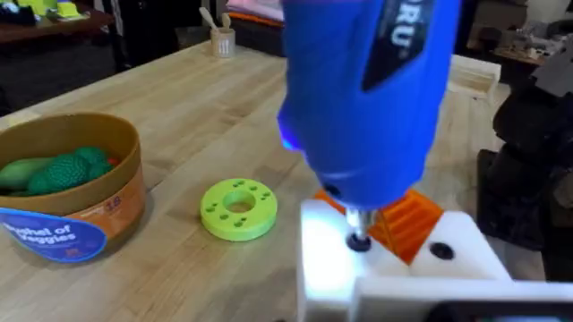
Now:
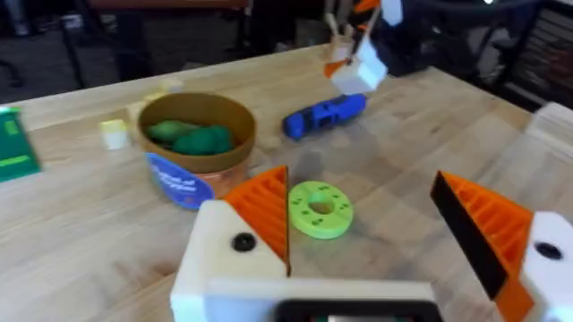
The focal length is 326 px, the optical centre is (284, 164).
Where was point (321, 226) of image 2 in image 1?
[248, 225]
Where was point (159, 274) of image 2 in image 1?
out of view
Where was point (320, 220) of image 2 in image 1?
[244, 219]
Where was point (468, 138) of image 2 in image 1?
hidden
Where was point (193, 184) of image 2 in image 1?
[69, 230]
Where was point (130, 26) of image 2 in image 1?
out of view
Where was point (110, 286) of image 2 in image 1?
out of view
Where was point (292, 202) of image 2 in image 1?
[206, 210]
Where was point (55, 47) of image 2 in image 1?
out of view
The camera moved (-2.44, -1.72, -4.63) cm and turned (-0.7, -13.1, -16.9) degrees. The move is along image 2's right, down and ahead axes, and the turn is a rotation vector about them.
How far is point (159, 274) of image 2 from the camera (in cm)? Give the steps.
Same point in image 1: out of view, so can't triangulate
Depth ~ 34.8 cm
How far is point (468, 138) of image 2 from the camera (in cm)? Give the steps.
Same point in image 1: hidden, so can't triangulate
Depth ~ 68.2 cm
